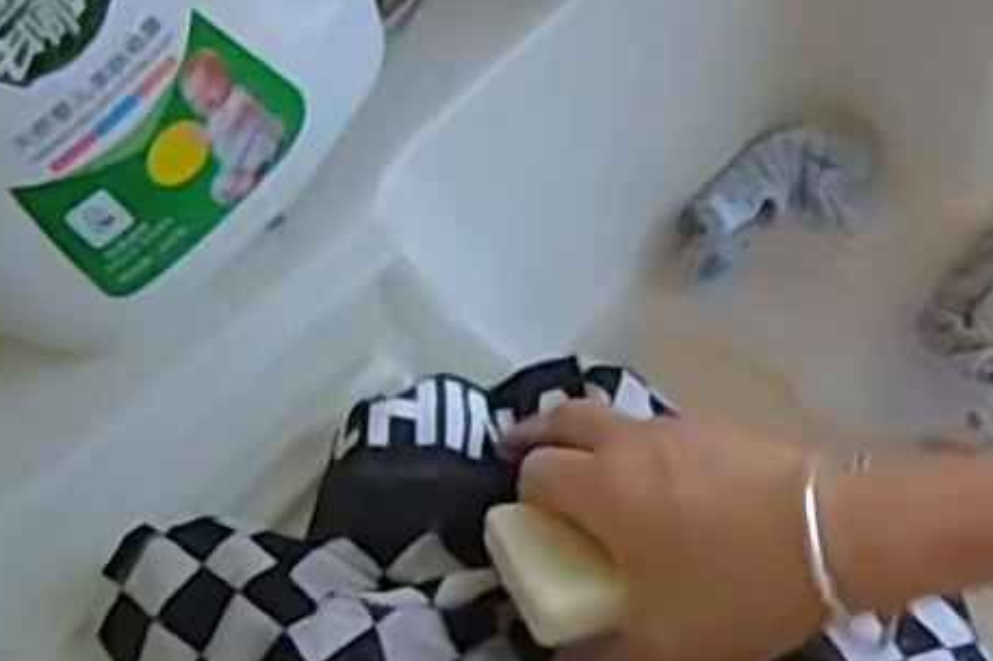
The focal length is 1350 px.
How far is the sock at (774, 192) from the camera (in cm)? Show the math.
Edge pixels: (677, 231), (879, 155)
Physical size ≈ 10.9 cm
Size in the image = √((879 - 677)² + (231 - 155)²) = 216 px
Depth = focal length × physical size / size in the image = 1350 × 10.9 / 216 = 68.1 cm
